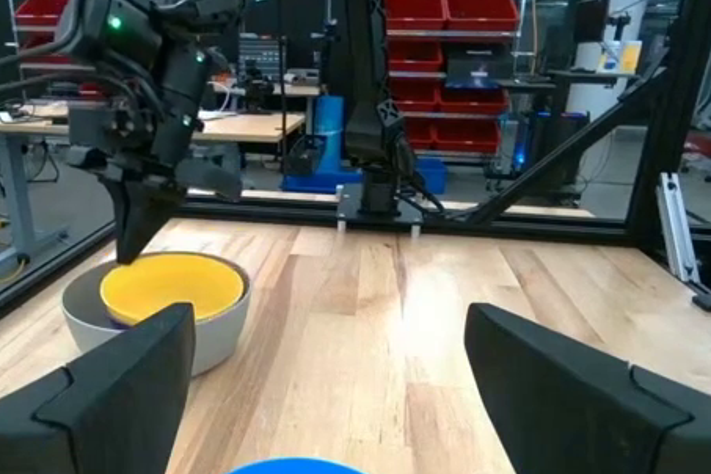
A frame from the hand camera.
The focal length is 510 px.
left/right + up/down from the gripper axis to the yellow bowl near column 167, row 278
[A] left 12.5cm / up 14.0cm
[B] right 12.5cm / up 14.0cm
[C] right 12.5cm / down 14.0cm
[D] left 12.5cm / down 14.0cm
D
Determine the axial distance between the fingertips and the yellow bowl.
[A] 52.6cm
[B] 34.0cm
B
